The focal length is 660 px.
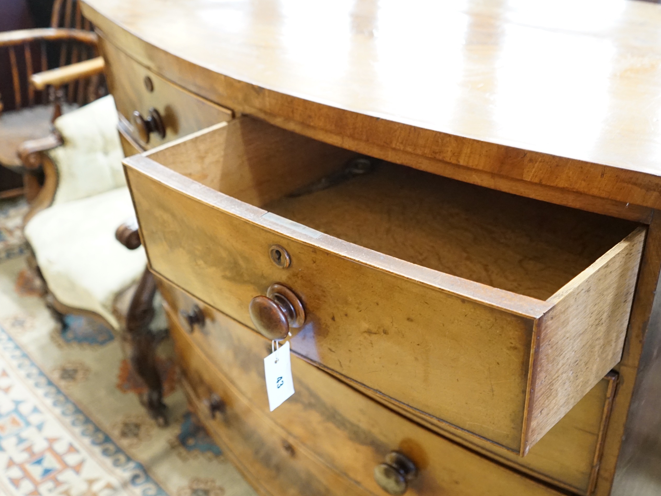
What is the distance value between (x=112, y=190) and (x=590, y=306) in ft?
4.33

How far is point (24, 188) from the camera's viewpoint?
91.5 inches

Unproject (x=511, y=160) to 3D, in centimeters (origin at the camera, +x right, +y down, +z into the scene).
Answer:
(14, -7, 50)

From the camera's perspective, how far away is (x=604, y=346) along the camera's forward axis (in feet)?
1.61

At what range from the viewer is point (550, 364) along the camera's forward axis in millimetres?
426

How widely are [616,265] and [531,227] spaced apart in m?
0.24

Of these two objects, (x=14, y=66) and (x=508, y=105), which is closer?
(x=508, y=105)

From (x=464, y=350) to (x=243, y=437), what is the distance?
0.68 meters

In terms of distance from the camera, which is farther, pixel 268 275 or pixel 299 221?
pixel 299 221

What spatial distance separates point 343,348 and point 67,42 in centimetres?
217

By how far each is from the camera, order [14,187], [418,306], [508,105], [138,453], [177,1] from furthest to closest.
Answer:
[14,187] > [138,453] > [177,1] > [508,105] > [418,306]

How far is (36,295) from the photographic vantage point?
1.86 metres

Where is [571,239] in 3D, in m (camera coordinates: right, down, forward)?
(0.24, -0.01, 0.65)

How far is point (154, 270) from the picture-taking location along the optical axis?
28.9 inches

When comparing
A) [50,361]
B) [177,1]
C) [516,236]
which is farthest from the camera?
[50,361]

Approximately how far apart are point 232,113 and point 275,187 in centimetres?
10

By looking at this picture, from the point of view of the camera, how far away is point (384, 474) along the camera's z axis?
2.33ft

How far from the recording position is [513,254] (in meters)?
0.64

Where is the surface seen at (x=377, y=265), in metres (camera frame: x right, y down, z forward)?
(0.03, 0.01, 0.47)

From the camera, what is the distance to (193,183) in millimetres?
601

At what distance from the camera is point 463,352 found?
45 centimetres

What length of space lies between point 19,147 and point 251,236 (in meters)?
1.28

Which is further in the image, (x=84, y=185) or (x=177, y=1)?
(x=84, y=185)
